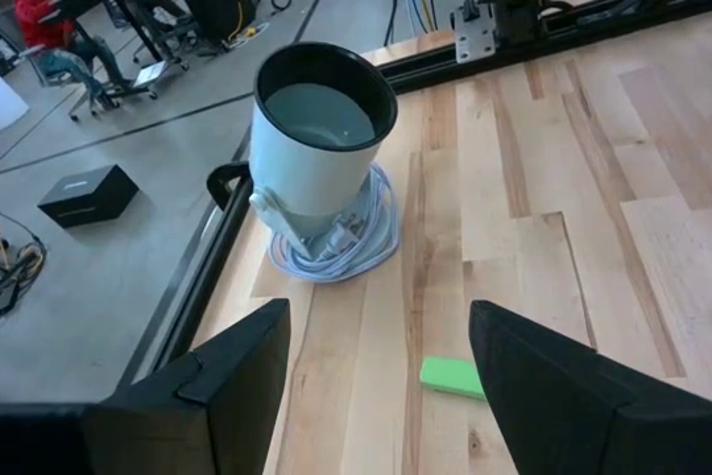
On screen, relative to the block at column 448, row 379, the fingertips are higher.
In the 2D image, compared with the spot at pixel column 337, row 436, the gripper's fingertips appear higher.
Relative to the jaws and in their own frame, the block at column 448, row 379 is 7 cm to the right, 14 cm down and 16 cm forward.
